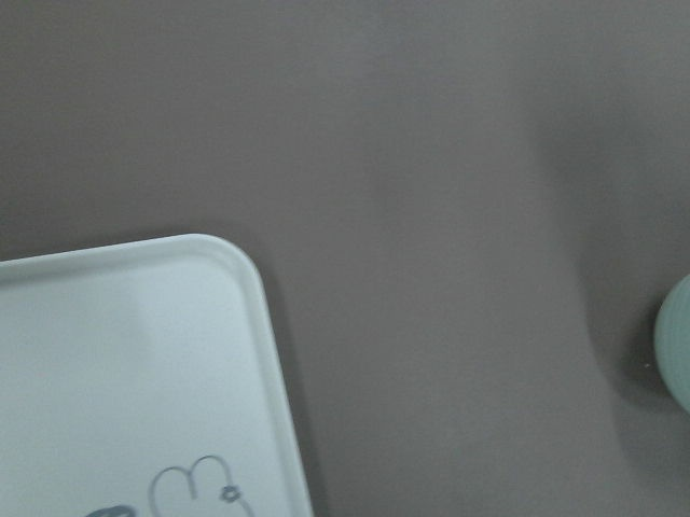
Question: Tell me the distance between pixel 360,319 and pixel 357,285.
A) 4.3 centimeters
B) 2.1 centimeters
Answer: B

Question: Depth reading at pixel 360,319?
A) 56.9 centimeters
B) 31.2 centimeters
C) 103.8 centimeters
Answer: B

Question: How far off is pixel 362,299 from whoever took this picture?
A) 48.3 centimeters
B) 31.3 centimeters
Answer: B

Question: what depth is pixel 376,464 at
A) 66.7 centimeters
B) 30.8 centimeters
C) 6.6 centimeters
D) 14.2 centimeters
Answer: B

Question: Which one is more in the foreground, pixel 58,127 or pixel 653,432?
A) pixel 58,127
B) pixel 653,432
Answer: A

